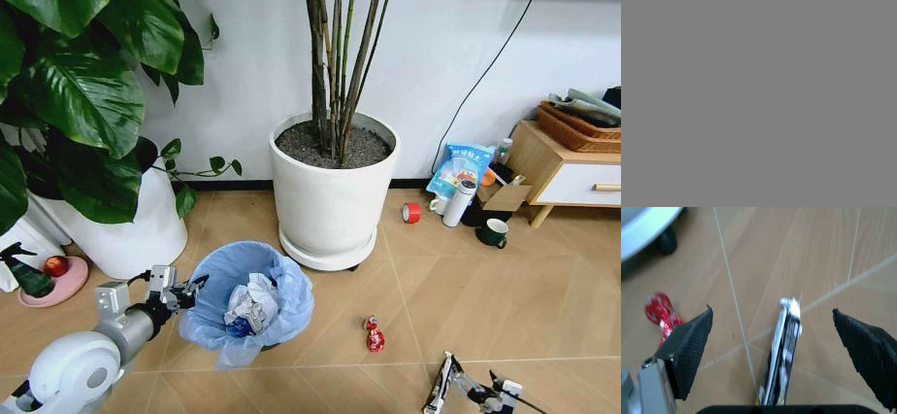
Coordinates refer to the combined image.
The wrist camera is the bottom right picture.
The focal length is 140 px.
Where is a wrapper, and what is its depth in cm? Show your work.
Pixel: (782, 353)
Opposite edges: (770, 349), (793, 355)
Size in the image = √((793 − 770)² + (355 − 349)²) = 24 px
Actual size ≈ 3.6 cm
Depth = focal length × actual size / size in the image = 140 × 3.6 / 24 = 21.0 cm
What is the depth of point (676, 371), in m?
0.07
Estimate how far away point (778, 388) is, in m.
0.19
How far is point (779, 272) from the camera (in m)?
0.30
